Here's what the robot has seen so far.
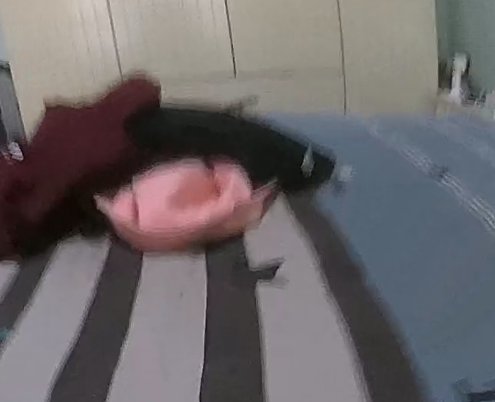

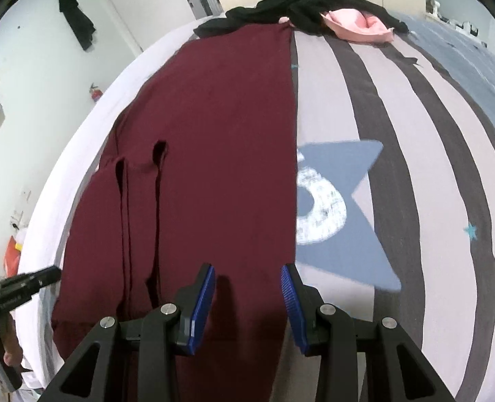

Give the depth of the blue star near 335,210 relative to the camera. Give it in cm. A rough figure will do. 14
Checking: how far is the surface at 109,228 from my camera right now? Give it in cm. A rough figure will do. 17
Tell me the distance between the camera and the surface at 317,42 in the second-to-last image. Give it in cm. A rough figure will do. 173
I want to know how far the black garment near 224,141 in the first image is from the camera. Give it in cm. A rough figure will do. 60
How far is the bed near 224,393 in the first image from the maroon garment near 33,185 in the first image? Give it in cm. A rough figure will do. 35
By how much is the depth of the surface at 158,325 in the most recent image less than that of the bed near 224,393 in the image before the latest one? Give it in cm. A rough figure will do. 20
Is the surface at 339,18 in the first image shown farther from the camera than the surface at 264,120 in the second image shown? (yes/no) yes
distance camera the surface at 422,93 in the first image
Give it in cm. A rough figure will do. 182
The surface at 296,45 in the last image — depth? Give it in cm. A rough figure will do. 30
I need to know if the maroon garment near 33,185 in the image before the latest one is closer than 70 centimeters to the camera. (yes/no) yes
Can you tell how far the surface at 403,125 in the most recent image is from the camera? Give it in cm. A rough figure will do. 16
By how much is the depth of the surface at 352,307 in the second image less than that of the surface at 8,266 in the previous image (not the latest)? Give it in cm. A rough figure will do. 34
